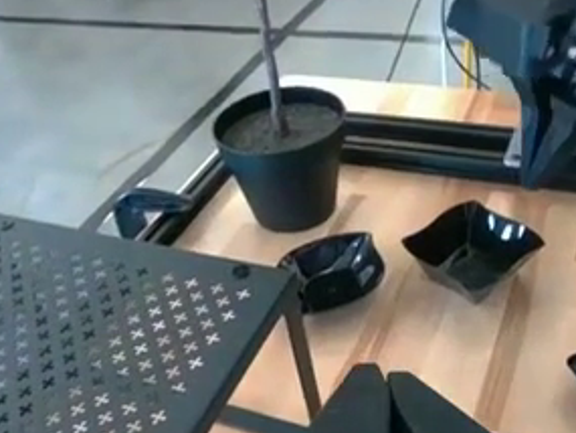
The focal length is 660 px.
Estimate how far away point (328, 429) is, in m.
0.081
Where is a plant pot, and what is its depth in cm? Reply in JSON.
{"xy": [283, 175], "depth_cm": 56.8}
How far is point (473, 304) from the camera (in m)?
0.523
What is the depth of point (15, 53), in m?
3.257
